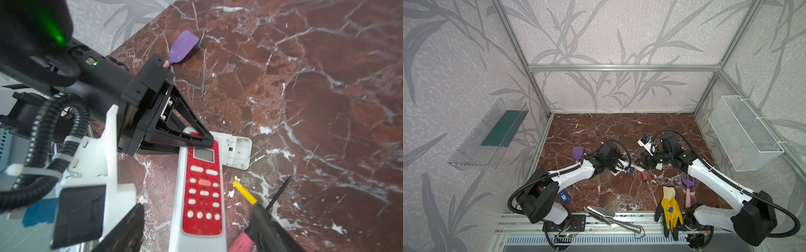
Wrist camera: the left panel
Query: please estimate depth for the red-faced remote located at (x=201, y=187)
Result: I'd estimate 0.147 m.
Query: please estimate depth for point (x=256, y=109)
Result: I'd estimate 0.298 m.
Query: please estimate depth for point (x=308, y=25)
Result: I'd estimate 0.342 m.
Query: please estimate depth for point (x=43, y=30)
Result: I'd estimate 0.095 m.
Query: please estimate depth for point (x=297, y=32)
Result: I'd estimate 0.341 m.
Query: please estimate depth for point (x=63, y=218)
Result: I'd estimate 0.082 m.
